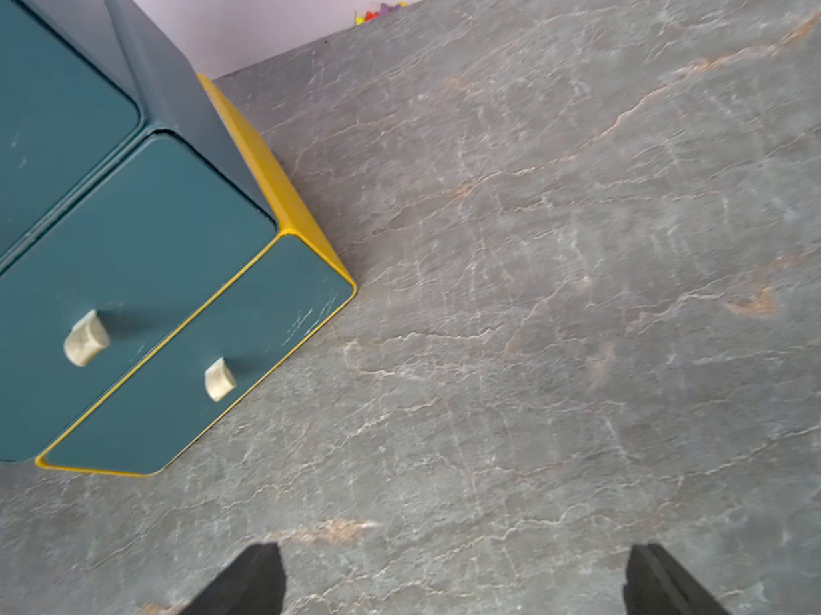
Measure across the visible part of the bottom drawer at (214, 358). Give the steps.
Real size ~ 18.5 cm
Opposite edges: (93, 470), (323, 259)
Size in pixels = sqrt((323 - 93)**2 + (470 - 259)**2) = 312 px
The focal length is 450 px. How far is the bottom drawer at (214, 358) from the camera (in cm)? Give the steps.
Depth = focal length * real size / size in pixels = 450 * 18.5 / 312 = 26.7 cm
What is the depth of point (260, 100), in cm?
43.4
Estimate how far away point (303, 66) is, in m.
0.427
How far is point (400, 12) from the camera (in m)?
0.402
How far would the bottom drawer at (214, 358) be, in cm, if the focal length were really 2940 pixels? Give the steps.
Depth = focal length * real size / size in pixels = 2940 * 18.5 / 312 = 174.3 cm
